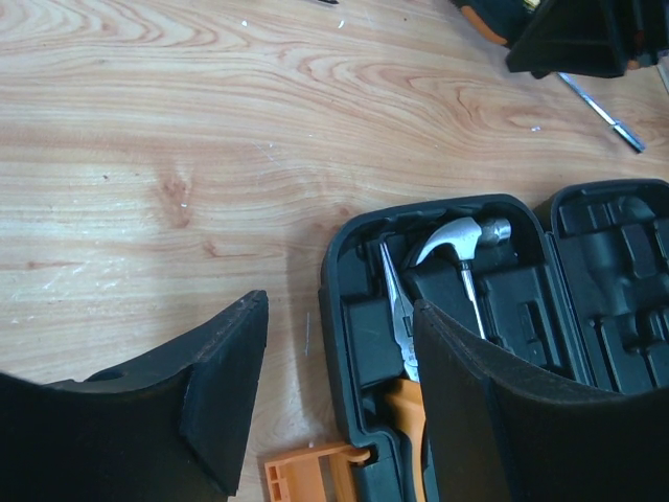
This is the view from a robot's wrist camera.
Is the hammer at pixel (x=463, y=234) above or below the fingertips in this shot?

above

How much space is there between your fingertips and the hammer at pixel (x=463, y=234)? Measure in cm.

11.4

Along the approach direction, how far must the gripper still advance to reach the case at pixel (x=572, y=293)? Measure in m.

0.062

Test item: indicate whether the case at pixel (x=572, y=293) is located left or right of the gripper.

right

